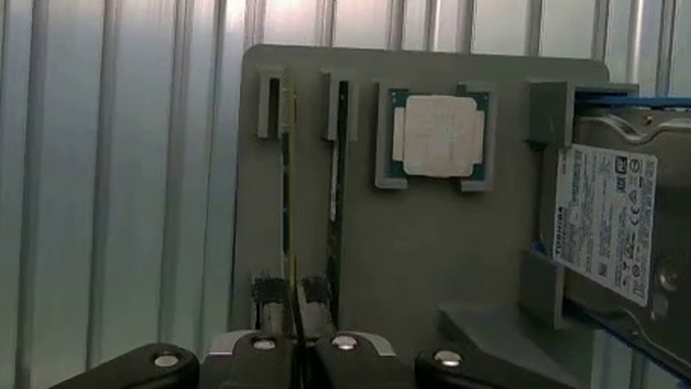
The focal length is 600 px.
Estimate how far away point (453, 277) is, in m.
0.334
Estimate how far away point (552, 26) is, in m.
0.341
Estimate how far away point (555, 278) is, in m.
0.299
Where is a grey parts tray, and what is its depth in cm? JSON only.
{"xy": [433, 242], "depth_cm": 33.3}
